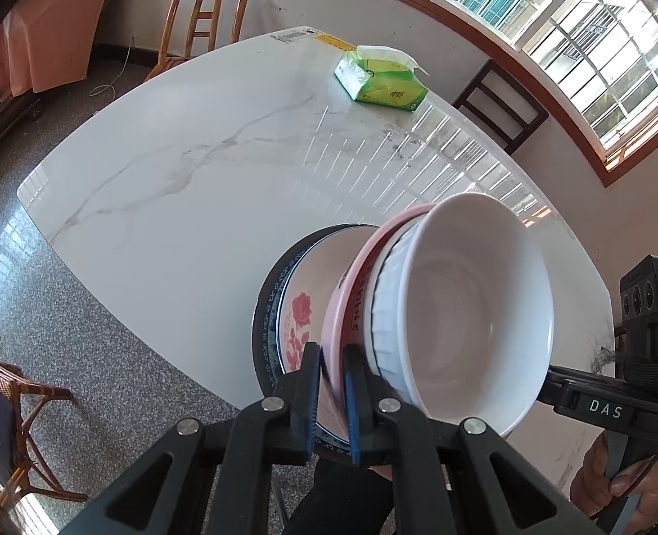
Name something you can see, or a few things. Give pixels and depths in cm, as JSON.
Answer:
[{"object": "worktop", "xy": [178, 181], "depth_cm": 22.8}]

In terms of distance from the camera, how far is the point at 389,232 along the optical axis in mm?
119

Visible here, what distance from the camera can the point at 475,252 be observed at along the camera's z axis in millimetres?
142

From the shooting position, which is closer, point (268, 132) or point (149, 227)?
point (149, 227)

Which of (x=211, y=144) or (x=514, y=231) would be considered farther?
(x=211, y=144)

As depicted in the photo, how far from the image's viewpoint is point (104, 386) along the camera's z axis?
0.615 metres

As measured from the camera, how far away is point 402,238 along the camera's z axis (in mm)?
106

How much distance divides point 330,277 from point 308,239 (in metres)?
0.034

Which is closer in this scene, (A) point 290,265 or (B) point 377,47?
(A) point 290,265

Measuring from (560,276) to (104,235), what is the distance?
2.386 feet

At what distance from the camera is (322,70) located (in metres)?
0.400

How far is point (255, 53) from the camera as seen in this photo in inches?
14.49

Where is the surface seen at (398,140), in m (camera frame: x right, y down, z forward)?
(0.104, -0.189, 0.372)

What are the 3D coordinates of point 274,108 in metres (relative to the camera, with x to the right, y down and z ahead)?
(-0.071, -0.207, 0.312)

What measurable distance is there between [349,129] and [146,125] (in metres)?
0.260

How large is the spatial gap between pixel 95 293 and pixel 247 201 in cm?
16.2

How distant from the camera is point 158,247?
7.83 inches

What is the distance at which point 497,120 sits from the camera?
89.8cm
